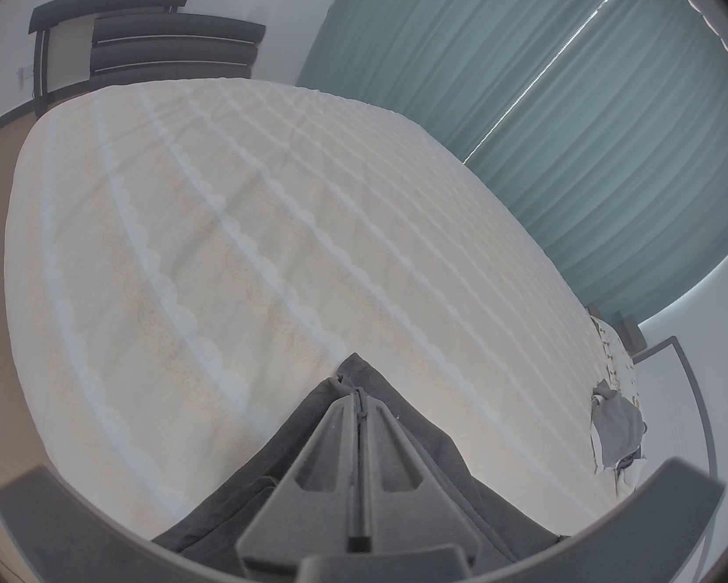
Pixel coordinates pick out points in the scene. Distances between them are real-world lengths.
As the crow flies, the spot at pixel (x=331, y=172) to the spot at pixel (x=337, y=276) is 18.9 centimetres.
The depth of the spot at pixel (x=175, y=131) is 19.8 centimetres.
The range from the camera to the spot at pixel (x=353, y=160) is 37.3 centimetres.
The spot at pixel (x=353, y=160) lies at a distance from the spot at pixel (x=395, y=284) of about 26.4 centimetres.
